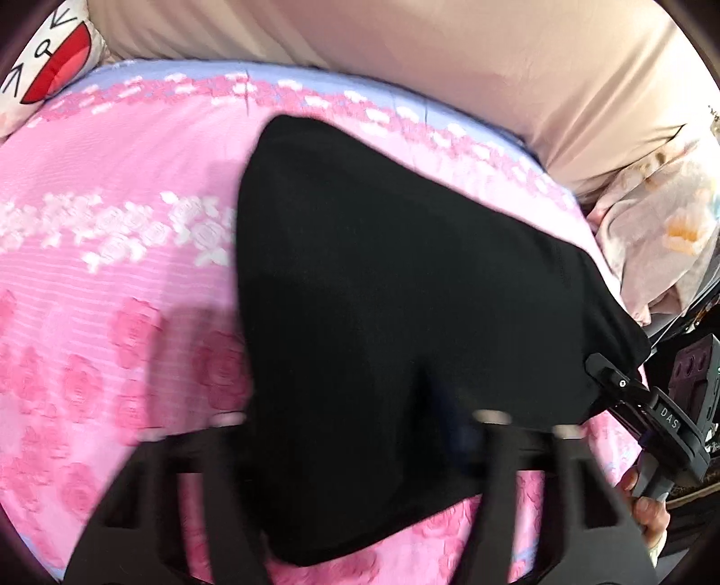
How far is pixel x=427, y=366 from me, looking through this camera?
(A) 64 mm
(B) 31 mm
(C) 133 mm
C
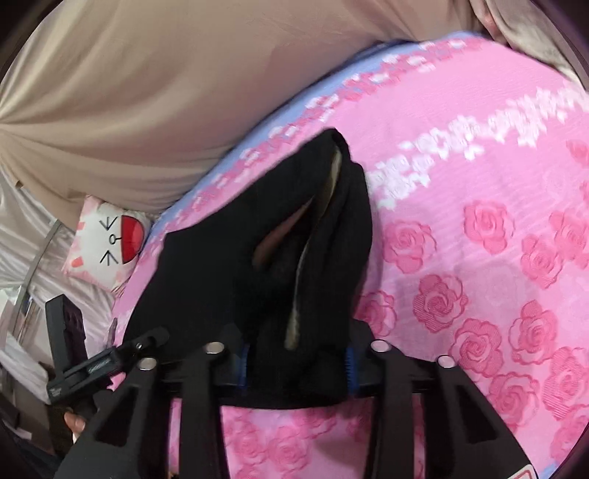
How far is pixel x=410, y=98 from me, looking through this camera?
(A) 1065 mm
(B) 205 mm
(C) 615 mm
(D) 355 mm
B
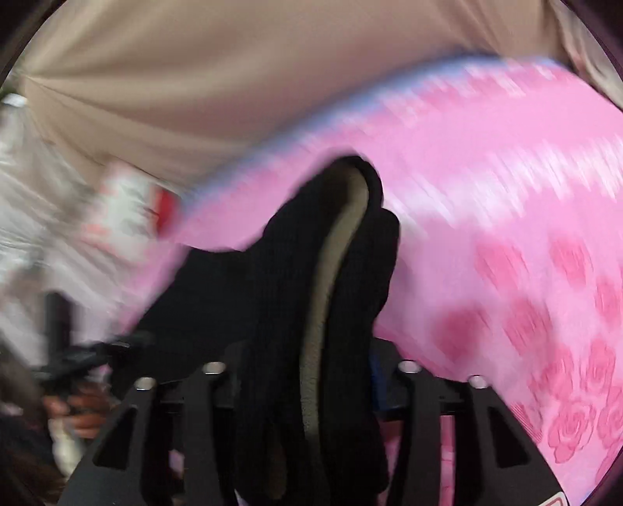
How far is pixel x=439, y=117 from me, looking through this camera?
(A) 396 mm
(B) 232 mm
B
